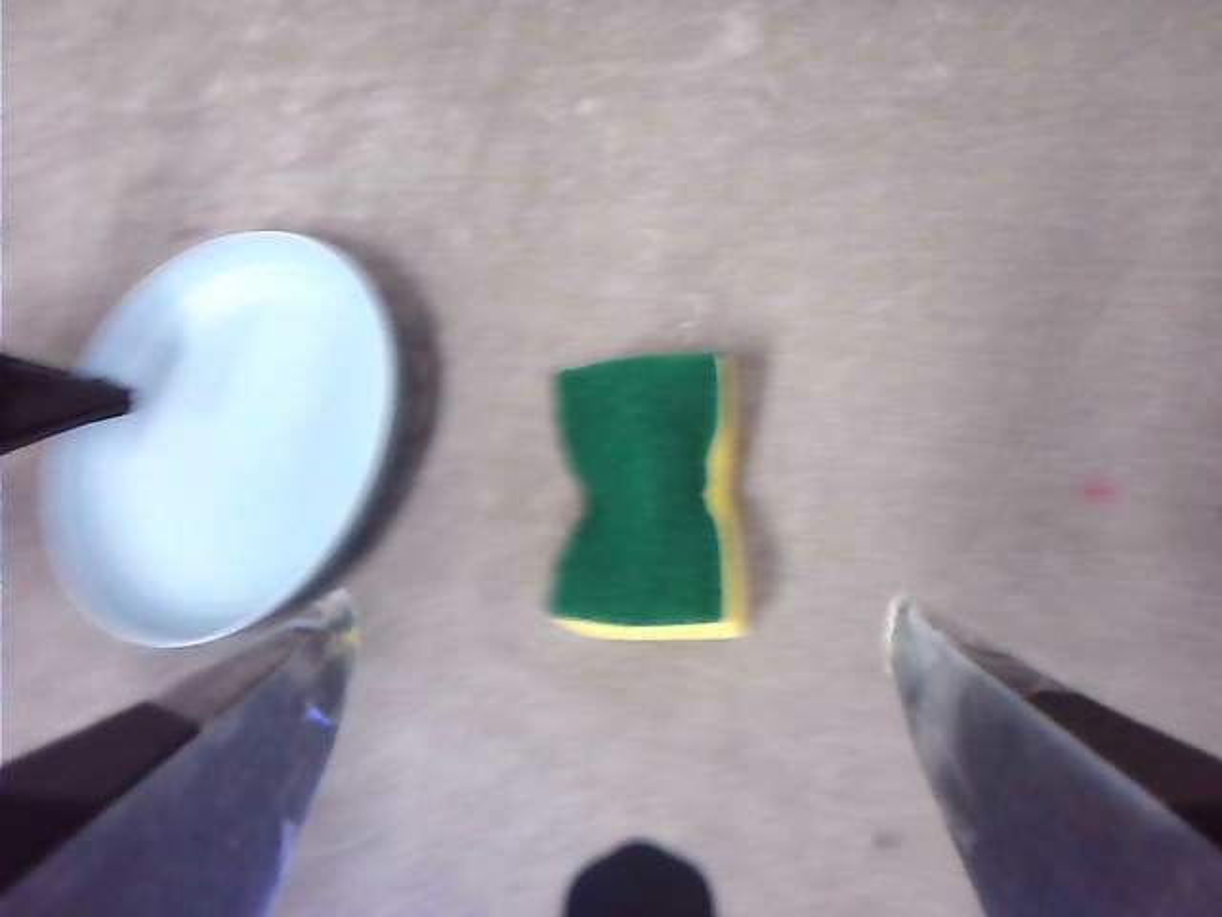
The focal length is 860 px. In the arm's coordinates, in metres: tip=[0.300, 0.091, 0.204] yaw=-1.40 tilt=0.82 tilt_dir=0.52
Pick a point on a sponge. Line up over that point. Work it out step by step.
Sponge: pixel (652, 562)
Going straight down, the gripper lands at: (822, 748)
Error right in the image ≈ -0.048 m
Error up in the image ≈ 0.060 m
Image right, in the arm's axes = (cos(yaw), sin(yaw)) = (cos(-1.40), sin(-1.40)) = (0.170, -0.985)
Image up, in the arm's axes = (-sin(yaw), cos(yaw)) = (0.985, 0.170)
Move = error right · image right + error up · image up = -0.048 · (0.170, -0.985) + 0.060 · (0.985, 0.170) = (0.051, 0.057) m
New position = tip + move = (0.300, 0.091) + (0.051, 0.057) = (0.351, 0.148) m
Length of the move = √(0.051² + 0.057²) = 0.076 m
Lined up already (within 0.02 m)? 0.076 ≥ 0.02, so no
